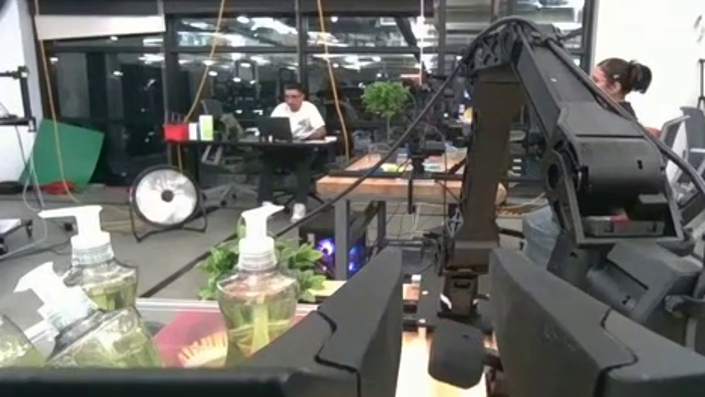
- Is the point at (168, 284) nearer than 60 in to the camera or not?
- No.
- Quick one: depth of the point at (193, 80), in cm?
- About 501.7 cm.
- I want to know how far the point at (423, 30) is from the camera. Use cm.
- Around 451.3 cm.
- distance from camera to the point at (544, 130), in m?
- Roughly 0.368 m from the viewpoint.
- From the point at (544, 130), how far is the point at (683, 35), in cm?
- Around 418.3 cm.
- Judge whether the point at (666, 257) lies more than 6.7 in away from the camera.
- Yes.
